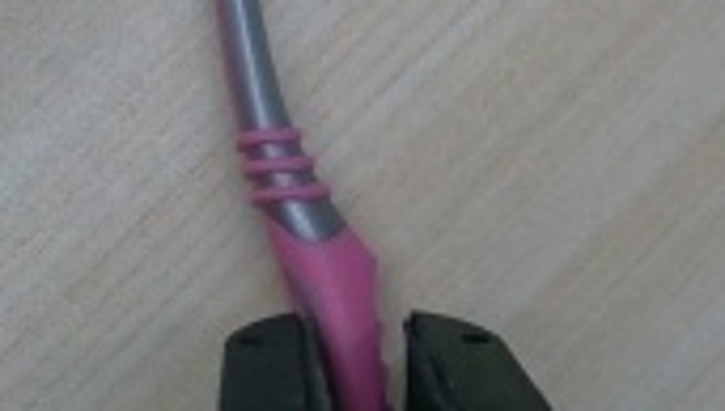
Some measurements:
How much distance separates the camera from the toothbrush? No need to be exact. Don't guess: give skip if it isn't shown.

9 centimeters

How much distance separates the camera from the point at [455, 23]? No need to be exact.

12 centimeters

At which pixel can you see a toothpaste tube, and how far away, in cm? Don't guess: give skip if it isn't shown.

skip

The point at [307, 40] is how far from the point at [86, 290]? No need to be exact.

4 centimeters

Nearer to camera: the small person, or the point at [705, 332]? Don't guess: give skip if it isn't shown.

skip

